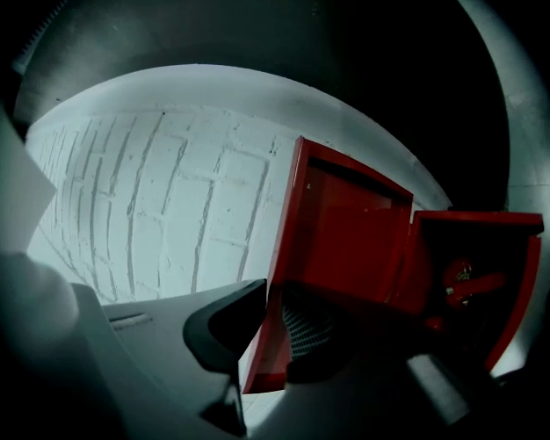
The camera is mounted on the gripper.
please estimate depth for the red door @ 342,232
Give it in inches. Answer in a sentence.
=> Along the camera's viewing axis, the red door @ 342,232 is 4.5 in out.
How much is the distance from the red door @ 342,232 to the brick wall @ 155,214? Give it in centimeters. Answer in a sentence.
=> Measured in 3D, the distance from the red door @ 342,232 to the brick wall @ 155,214 is 23.8 cm.
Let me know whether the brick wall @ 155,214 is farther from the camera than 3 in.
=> Yes.
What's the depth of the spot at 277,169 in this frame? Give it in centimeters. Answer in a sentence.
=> The camera sees the spot at 277,169 at a depth of 16.9 cm.
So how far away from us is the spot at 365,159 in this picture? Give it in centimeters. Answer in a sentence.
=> The z-distance from the camera to the spot at 365,159 is 17.0 cm.
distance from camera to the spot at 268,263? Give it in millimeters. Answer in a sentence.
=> The z-distance from the camera to the spot at 268,263 is 181 mm.
